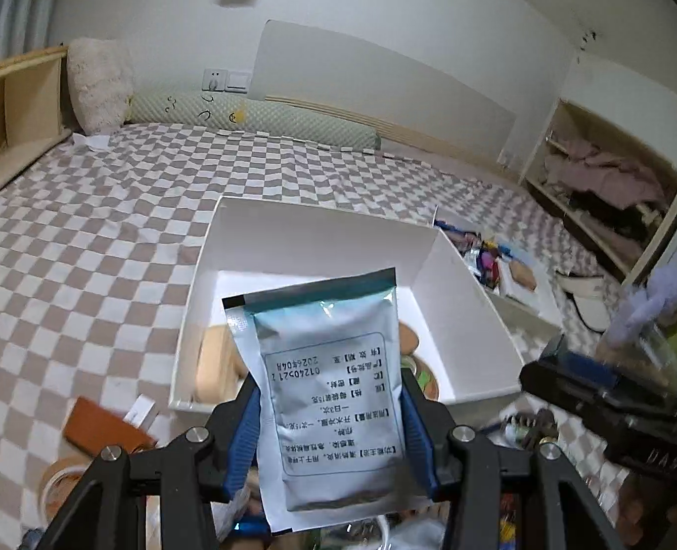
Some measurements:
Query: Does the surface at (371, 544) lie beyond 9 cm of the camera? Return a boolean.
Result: True
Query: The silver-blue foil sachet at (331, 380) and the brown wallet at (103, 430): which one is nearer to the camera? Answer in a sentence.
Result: Between the silver-blue foil sachet at (331, 380) and the brown wallet at (103, 430), the one closer to the camera is the silver-blue foil sachet.
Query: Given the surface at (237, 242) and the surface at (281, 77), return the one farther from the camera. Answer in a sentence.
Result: Out of the surface at (237, 242) and the surface at (281, 77), the one further from the camera is the surface at (281, 77).
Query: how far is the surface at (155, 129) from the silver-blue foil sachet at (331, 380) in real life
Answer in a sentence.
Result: Between the silver-blue foil sachet at (331, 380) and the surface at (155, 129), the distance is 94.6 cm.
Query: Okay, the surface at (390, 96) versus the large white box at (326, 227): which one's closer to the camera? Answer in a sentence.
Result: Of the surface at (390, 96) and the large white box at (326, 227), the one in front from the camera's view is the large white box at (326, 227).
